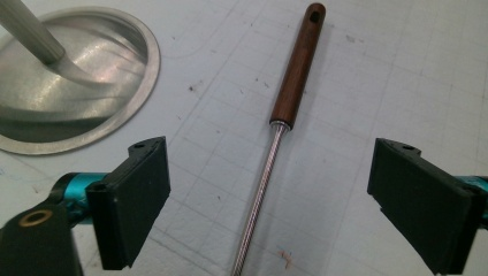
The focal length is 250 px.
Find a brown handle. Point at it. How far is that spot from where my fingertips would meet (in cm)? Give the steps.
Where the fingertips would meet: at (265, 154), depth ≈ 11.4 cm
Brown handle: at (287, 104), depth ≈ 17.4 cm
Forward = object depth - fingertip depth = 17.4 - 11.4 = 6.0 cm
Right of the fingertips ≈ 2.0 cm
Down from the fingertips ≈ -3.1 cm
Straight-line distance = √(forward² + right² + down²) = √(6.0² + 2.0² + (-3.1)²) = 7.0 cm
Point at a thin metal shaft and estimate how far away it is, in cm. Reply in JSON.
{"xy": [282, 128], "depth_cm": 17.2}
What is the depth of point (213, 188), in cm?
16.5
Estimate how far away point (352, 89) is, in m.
0.200
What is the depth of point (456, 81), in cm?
20.4
